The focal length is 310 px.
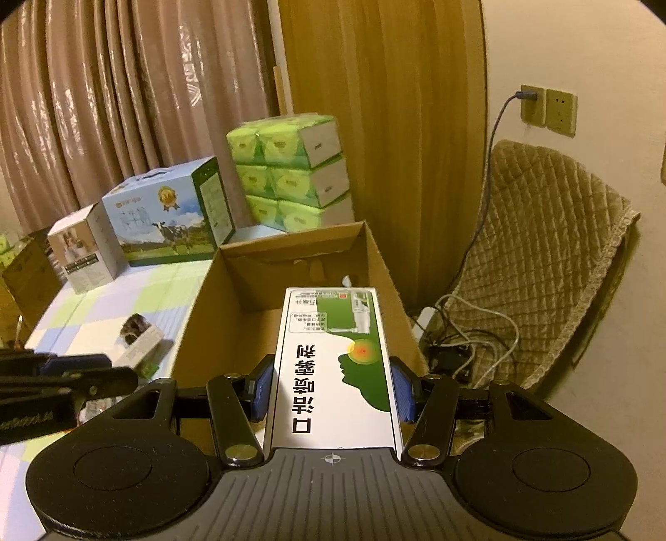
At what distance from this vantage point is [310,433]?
0.335 ft

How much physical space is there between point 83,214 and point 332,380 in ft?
2.472

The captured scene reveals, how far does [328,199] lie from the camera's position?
57.9 centimetres

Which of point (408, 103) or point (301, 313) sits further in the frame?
point (408, 103)

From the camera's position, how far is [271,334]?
0.449m

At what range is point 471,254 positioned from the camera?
0.785 meters

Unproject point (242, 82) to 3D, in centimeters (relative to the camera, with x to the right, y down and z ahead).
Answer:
(-41.3, -95.2, 117.3)

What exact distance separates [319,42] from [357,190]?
371 millimetres

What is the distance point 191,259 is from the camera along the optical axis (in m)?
0.648

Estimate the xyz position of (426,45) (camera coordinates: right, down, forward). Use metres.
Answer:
(0.220, -0.566, 0.537)

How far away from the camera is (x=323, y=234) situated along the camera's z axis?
0.414m

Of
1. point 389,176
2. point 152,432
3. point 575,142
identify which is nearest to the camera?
point 152,432

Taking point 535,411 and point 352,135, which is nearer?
point 535,411

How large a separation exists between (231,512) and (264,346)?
0.402 m

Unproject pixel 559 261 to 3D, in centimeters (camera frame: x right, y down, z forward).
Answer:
(43.1, -5.1, 47.3)

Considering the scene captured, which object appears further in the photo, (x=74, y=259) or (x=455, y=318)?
(x=455, y=318)

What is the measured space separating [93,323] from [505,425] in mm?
712

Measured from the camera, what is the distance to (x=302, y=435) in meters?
0.101

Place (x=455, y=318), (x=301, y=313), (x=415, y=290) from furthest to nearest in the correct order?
(x=415, y=290), (x=455, y=318), (x=301, y=313)

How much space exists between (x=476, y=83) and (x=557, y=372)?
74.2 centimetres

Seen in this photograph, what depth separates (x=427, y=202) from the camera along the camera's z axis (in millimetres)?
791

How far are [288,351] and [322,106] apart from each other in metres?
0.635

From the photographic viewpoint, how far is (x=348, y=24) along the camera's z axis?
1.617 feet
